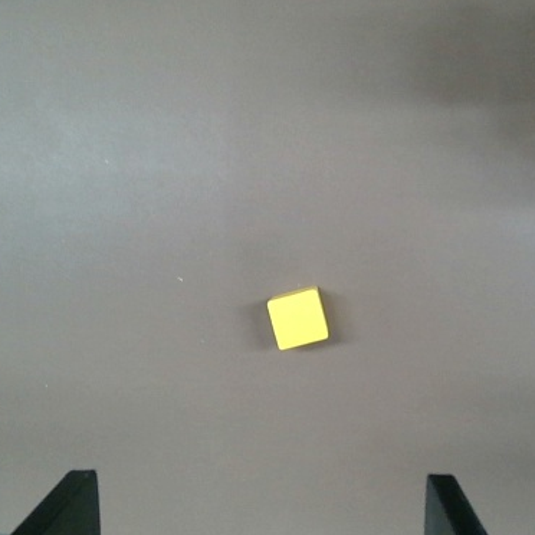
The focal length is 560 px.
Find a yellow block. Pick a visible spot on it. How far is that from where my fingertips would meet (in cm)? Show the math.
Where the fingertips would meet: at (267, 488), depth ≈ 16.4 cm
Yellow block: at (298, 318), depth ≈ 53.4 cm
Ahead = object depth - fingertip depth = 53.4 - 16.4 = 37.0 cm
Right of the fingertips ≈ 0.5 cm
Down from the fingertips ≈ -2.8 cm
Distance = √(ahead² + right² + down²) = √(37.0² + 0.5² + (-2.8)²) = 37.1 cm
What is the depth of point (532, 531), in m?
0.59
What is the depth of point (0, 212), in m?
0.58
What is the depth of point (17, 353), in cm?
59.2
